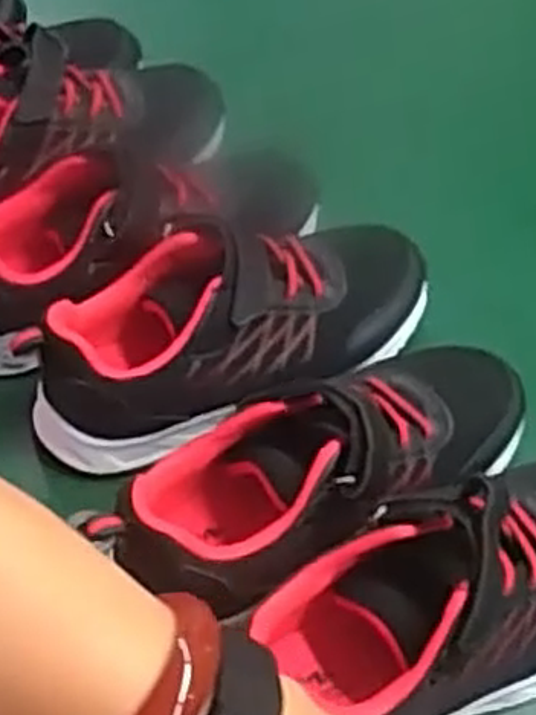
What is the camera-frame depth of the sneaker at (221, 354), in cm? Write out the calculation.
Opposite edges: (32, 428), (422, 253)
Physical size across the view ≈ 21.8 cm
Size in pixels = √((422 − 32)² + (428 − 253)²) = 427 px
Focal length ≈ 1070 px
Depth = focal length × physical size ÷ size in pixels = 1070 × 21.8 ÷ 427 = 54.6 cm
